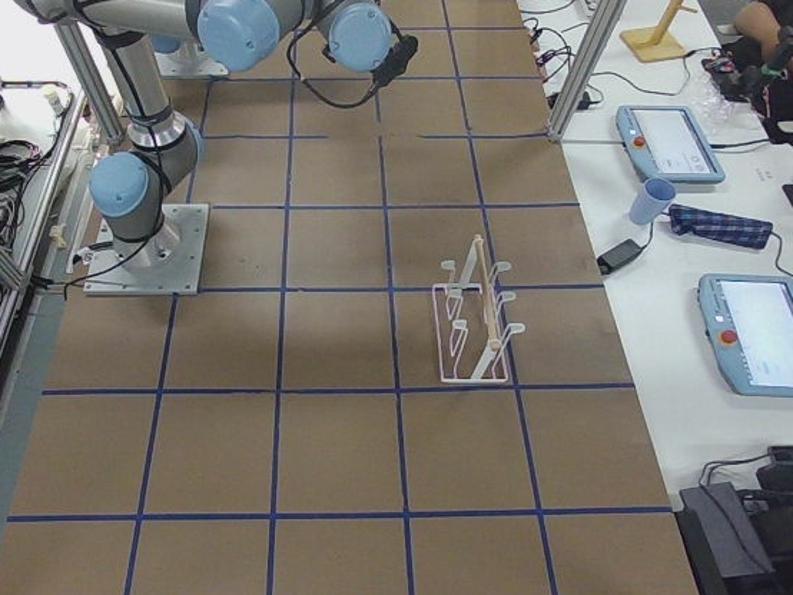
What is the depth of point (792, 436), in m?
1.087
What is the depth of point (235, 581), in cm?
89.3
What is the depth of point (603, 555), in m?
0.907
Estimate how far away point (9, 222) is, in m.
2.083
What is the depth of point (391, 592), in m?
0.882
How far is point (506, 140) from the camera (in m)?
1.406
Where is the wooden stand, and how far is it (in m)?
(654, 43), 1.707 m
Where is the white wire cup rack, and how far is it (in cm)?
(471, 338), 111.6 cm
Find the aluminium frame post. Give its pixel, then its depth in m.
(606, 19), 1.125 m
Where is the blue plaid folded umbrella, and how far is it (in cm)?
(684, 219), 132.9 cm
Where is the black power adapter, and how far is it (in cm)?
(611, 259), 128.2 cm
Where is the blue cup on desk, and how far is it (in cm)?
(657, 193), 130.9 cm
